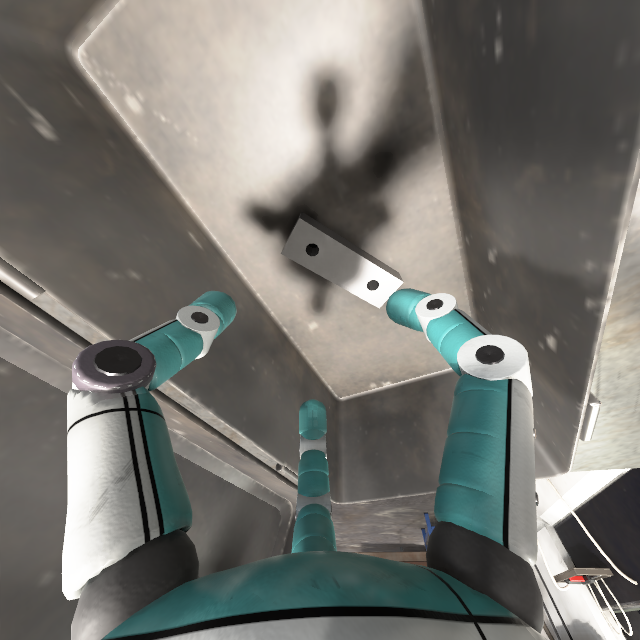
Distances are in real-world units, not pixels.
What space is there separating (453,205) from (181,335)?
20.3 centimetres

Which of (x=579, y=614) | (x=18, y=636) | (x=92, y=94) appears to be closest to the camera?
(x=18, y=636)

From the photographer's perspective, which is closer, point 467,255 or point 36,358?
point 36,358

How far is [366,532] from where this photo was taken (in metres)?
3.695

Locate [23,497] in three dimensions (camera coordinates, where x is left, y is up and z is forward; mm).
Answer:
(148, -88, 121)

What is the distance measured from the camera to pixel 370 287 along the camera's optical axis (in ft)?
0.712

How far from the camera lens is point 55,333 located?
108mm

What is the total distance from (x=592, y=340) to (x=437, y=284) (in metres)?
0.125

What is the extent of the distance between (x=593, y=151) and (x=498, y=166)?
52 mm

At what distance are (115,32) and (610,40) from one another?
0.222m

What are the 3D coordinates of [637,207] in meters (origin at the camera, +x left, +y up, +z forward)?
(-0.242, 0.086, 0.186)

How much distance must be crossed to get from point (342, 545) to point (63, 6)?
5.867 m

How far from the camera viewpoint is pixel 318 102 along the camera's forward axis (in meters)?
0.152

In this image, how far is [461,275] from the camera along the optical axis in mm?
221

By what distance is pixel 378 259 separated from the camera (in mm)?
214

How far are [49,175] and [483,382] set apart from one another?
0.195 metres

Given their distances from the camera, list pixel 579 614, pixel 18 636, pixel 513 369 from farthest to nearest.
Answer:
pixel 579 614 → pixel 18 636 → pixel 513 369

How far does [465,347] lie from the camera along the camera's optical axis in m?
0.066

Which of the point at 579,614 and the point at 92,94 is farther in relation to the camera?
the point at 579,614

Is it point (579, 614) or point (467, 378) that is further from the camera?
point (579, 614)

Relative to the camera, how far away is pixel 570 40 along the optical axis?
0.071 metres

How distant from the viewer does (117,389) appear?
0.053 m

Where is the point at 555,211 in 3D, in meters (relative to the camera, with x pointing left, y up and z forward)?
(-0.097, 0.045, 0.101)
